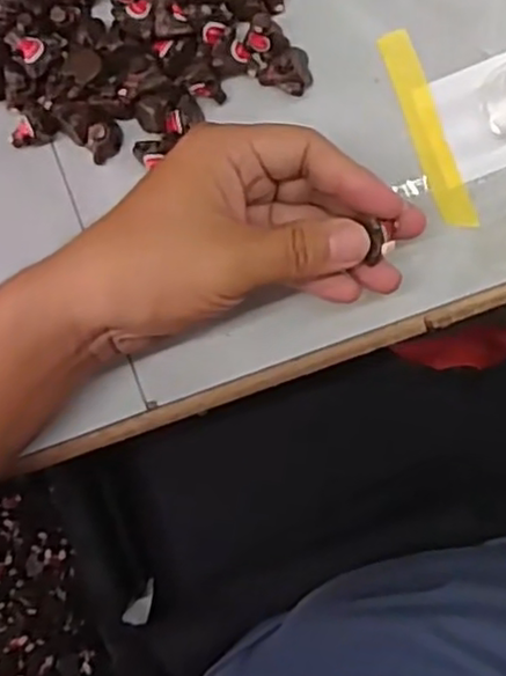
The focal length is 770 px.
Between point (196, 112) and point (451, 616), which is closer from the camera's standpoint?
point (196, 112)

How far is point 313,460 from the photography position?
561 mm

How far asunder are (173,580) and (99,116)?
0.35m

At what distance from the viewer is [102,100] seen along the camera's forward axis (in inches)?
14.47

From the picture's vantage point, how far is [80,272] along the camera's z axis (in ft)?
1.00

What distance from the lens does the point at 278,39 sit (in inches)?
13.92

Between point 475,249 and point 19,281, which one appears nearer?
point 19,281

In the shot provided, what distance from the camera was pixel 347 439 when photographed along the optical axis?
56.0cm

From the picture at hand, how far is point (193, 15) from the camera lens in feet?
1.15

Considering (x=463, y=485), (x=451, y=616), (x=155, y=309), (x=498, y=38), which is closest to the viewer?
(x=155, y=309)

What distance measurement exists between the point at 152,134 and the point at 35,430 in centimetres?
14.9

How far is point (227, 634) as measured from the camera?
56.0 centimetres

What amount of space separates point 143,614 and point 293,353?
1.003 ft

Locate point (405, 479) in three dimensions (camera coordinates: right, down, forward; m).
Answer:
(0.107, 0.099, 0.551)

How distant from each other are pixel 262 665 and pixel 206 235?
0.887 ft

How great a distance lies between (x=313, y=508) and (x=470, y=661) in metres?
0.19

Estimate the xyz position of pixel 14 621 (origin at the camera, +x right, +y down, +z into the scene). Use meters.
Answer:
(-0.194, 0.229, 0.656)

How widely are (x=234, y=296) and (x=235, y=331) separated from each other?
0.07 metres

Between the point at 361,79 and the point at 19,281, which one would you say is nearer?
the point at 19,281

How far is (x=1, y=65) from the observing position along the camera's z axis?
0.37 m

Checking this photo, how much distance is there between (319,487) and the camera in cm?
55.9

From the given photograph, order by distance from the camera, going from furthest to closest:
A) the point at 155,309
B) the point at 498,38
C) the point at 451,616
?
the point at 451,616
the point at 498,38
the point at 155,309

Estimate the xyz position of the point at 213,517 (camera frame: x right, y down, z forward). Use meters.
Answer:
(-0.028, 0.129, 0.571)
